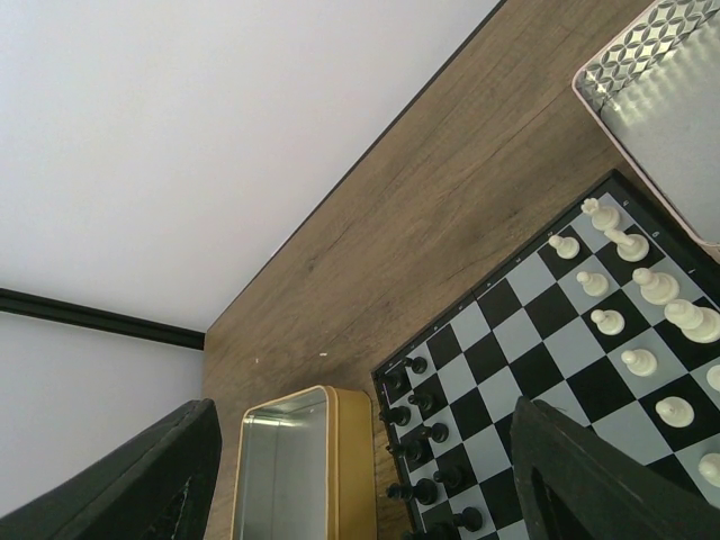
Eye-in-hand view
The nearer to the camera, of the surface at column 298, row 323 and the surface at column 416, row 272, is the surface at column 416, row 272.
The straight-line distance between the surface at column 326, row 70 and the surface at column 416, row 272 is 0.285 m.
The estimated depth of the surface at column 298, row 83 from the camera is 0.554 m.
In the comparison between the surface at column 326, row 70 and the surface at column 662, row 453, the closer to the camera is the surface at column 662, row 453.
